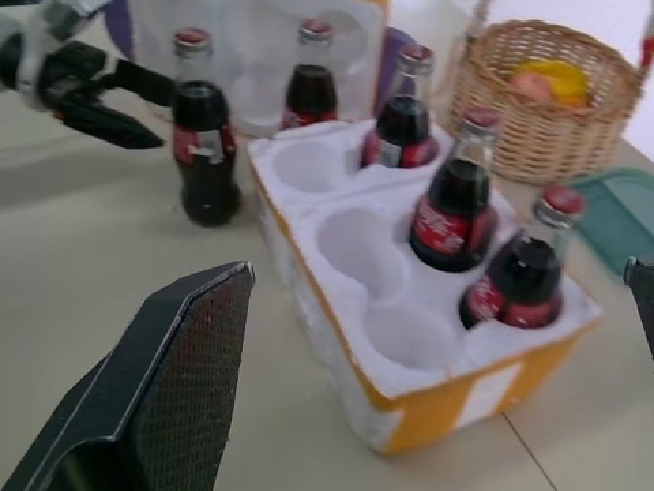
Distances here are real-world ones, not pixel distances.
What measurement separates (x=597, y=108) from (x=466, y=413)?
1.233 ft

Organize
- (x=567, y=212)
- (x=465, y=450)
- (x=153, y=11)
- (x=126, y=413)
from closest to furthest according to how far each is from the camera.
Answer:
(x=126, y=413)
(x=567, y=212)
(x=465, y=450)
(x=153, y=11)

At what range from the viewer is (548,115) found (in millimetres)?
529

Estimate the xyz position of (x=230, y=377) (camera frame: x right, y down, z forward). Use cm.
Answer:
(-1.6, 2.2, 9.1)

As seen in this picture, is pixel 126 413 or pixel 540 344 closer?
pixel 126 413

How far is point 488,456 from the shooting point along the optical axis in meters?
0.378

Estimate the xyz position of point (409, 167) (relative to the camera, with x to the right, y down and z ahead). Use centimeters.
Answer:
(6.9, -6.5, 44.4)

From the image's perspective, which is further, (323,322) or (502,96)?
(502,96)

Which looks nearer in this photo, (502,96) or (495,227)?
(495,227)

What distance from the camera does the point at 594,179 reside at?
60.7 cm

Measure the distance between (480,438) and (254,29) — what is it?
1.365 ft

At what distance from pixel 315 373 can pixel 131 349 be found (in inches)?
13.99

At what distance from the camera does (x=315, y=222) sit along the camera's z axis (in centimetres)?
39.5

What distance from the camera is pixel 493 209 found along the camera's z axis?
393 millimetres

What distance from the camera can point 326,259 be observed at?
371 mm

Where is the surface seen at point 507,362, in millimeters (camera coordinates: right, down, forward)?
(112, 72, 326)

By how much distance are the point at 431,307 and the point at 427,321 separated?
0.045ft

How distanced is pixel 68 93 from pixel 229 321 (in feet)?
1.398

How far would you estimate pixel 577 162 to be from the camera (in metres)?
0.593

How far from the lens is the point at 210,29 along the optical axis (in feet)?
1.722

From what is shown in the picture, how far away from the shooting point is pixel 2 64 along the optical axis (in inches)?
17.40

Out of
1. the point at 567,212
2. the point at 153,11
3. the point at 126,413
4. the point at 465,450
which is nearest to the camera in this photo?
the point at 126,413

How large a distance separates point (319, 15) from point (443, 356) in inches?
13.36
